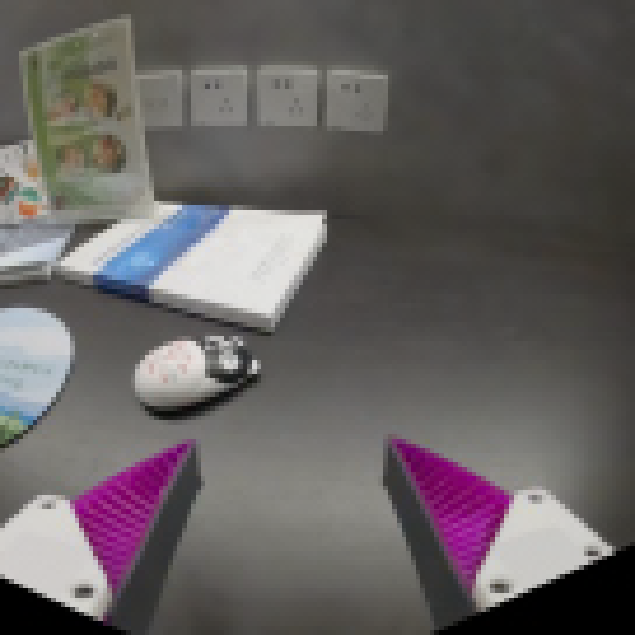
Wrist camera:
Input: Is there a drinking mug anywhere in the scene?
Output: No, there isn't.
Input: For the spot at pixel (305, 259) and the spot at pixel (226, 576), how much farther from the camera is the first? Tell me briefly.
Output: 10.8 inches more distance.
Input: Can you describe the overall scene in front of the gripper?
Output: A dark grey tabletop meets a grey wall that has a row of white power sockets. On the left are a white book-like item with a blue band, an upright sign with green artwork, a rounded mat with a landscape print and a small white mouse-shaped object. The right side of the surface is mostly empty, and two gripper fingers with purple ribbed parts reach in from the bottom.
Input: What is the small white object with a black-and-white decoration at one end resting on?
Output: The dark grey tabletop
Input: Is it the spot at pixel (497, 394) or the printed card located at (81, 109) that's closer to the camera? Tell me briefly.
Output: The spot at pixel (497, 394) is the nearer one.
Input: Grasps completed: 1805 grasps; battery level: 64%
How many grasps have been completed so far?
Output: 1805 grasps
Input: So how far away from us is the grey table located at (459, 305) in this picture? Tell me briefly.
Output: Roughly 18.2 inches from the viewpoint.
